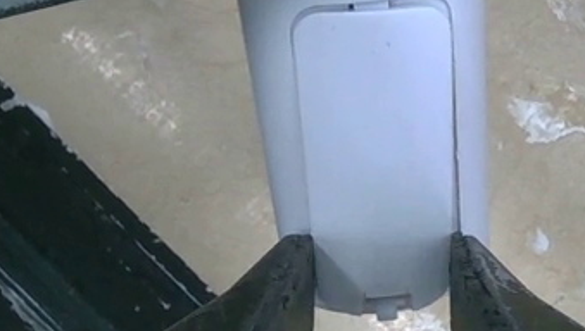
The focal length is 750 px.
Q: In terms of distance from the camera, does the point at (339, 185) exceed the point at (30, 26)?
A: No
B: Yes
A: A: No
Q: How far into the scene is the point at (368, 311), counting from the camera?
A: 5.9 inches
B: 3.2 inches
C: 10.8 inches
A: A: 5.9 inches
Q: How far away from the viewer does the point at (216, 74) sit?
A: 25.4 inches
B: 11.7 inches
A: B: 11.7 inches
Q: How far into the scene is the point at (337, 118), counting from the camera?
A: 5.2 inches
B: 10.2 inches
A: A: 5.2 inches
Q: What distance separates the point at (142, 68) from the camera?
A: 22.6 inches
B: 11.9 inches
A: B: 11.9 inches
